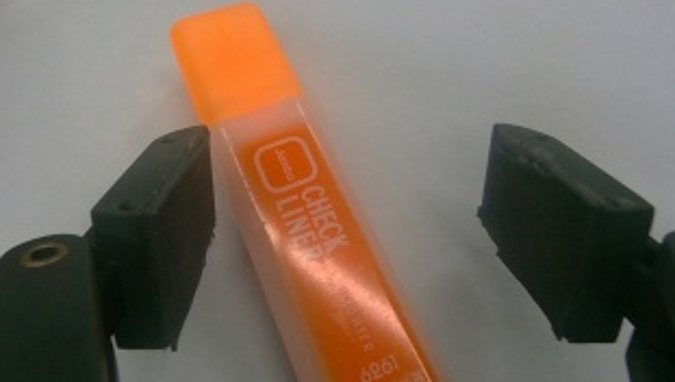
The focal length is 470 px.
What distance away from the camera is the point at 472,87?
0.137 metres

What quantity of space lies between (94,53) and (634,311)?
14.9 centimetres

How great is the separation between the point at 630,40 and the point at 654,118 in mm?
30

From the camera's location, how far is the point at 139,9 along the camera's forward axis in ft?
0.488

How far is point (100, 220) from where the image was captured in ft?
0.212

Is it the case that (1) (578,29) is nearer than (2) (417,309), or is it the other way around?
(2) (417,309)

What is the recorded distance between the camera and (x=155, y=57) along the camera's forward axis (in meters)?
0.139

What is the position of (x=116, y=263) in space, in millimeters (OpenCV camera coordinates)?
(-32, 10, 66)

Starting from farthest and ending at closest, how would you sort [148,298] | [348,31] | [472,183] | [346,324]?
[348,31], [472,183], [346,324], [148,298]

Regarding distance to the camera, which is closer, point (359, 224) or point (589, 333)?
point (589, 333)

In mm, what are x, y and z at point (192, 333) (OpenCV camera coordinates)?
(-32, 31, 103)

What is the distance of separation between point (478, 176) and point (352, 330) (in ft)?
0.186

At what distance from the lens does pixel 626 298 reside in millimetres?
73

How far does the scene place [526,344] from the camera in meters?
0.104

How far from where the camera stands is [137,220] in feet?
0.210

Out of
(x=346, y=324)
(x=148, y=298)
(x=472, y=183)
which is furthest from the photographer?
(x=472, y=183)

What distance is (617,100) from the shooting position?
0.447 ft

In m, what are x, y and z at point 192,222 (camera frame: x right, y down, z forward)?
(-0.025, 0.005, 0.080)

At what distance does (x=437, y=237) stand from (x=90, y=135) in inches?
3.78

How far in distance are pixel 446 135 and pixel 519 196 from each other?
45 mm

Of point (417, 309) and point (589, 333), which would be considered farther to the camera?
point (417, 309)

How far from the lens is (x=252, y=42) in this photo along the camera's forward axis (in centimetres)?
11.7

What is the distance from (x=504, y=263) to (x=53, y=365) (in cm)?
8.8
